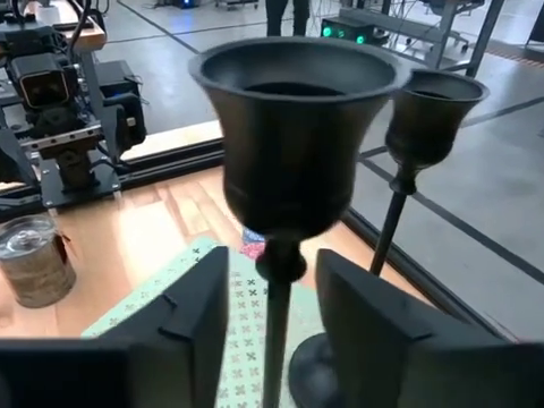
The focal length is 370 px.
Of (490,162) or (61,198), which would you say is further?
(490,162)

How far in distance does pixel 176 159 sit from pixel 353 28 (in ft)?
9.95

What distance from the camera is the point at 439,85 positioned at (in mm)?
134

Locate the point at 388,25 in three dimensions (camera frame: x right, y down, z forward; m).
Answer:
(0.982, -1.524, 3.205)

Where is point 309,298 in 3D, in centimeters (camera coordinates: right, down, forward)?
(3.0, 7.7, 30.4)

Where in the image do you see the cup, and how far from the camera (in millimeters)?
(294, 125), 71 millimeters

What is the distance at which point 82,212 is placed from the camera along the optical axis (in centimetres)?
58.2

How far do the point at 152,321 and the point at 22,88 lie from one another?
411 mm

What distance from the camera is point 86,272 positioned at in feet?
1.59

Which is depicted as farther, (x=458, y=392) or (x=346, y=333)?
(x=346, y=333)

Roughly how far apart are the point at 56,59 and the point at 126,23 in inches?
215.97

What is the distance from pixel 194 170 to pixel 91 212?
20.0cm

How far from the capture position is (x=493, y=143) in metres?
2.59

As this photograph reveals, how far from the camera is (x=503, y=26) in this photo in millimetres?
4190

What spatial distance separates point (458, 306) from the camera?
0.46m

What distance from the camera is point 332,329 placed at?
9.2cm

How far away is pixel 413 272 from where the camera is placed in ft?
1.64

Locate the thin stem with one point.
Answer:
[274,329]

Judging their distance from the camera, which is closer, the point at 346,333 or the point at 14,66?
the point at 346,333
